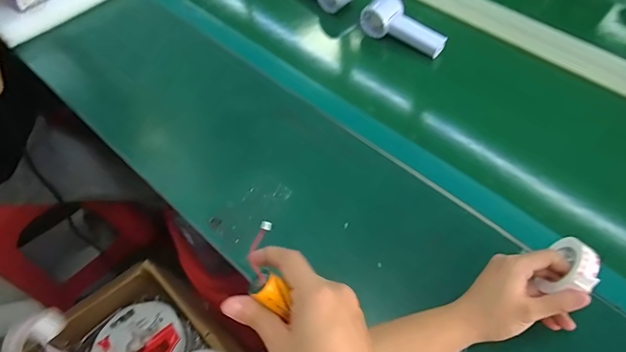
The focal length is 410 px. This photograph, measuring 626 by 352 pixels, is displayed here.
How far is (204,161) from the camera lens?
0.724 m

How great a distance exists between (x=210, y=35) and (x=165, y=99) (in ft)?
0.477

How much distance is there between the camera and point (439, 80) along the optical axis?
0.898 m

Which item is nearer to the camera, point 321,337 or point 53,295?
point 321,337

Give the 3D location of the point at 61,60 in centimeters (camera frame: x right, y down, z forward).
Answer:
(-43.6, -20.2, 78.0)

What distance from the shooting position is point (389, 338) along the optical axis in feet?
1.319

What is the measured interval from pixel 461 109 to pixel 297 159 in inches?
16.24

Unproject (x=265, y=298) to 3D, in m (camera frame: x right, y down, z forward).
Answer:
(-0.032, 0.087, 0.293)

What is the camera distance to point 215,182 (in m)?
0.719

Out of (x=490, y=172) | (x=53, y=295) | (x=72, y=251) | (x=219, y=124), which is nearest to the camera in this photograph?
(x=490, y=172)

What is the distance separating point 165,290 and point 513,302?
840 millimetres

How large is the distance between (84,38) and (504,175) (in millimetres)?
764

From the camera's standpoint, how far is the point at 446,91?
894mm

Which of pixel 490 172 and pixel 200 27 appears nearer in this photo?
pixel 490 172

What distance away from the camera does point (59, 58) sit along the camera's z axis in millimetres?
781

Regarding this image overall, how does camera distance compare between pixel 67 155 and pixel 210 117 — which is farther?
pixel 67 155

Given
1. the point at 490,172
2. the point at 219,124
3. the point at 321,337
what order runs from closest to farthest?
the point at 321,337 → the point at 490,172 → the point at 219,124

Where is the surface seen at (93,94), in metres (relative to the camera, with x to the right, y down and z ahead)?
(-0.369, -0.137, 0.749)

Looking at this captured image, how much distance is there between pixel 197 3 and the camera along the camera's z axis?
0.858 metres

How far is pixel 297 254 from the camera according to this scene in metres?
0.314

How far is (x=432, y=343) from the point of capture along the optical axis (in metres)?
0.390

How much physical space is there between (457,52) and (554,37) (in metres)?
0.209

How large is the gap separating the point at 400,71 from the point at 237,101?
297 mm
